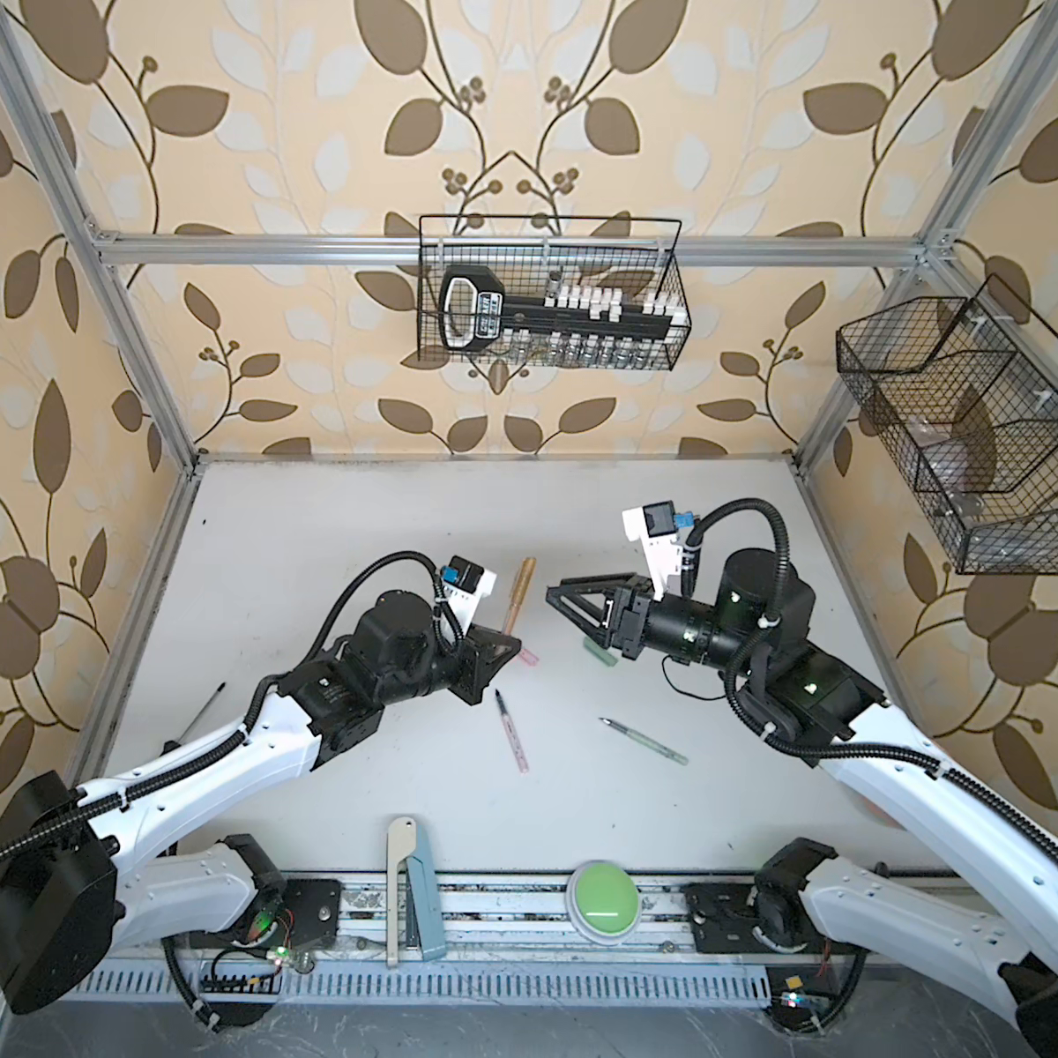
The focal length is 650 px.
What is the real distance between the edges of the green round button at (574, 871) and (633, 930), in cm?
8.3
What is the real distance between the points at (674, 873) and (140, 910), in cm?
59.5
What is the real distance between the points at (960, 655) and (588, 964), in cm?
64.5
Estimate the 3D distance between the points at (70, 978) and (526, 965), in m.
0.48
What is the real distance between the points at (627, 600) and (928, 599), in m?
0.64
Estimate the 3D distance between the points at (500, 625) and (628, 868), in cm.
33.8
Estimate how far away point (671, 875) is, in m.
0.79
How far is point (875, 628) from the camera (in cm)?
104.7
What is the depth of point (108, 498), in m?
1.02
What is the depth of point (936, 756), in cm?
47.7
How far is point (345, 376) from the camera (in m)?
1.12
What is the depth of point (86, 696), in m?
0.97
